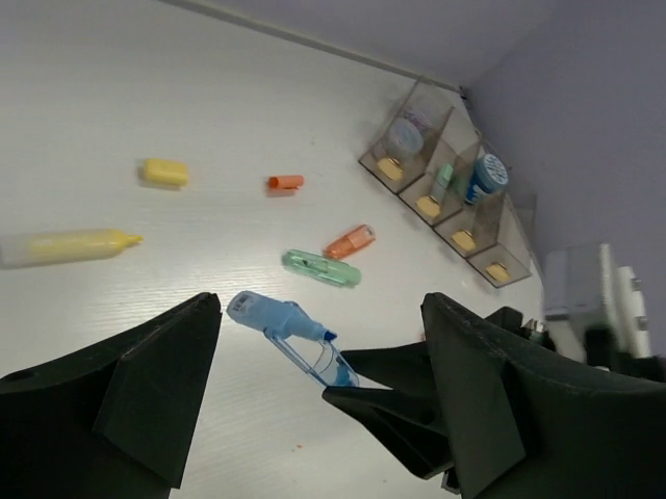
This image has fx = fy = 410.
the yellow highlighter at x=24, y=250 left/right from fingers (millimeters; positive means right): -237
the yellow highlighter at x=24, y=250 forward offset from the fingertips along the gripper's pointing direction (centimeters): 12.1
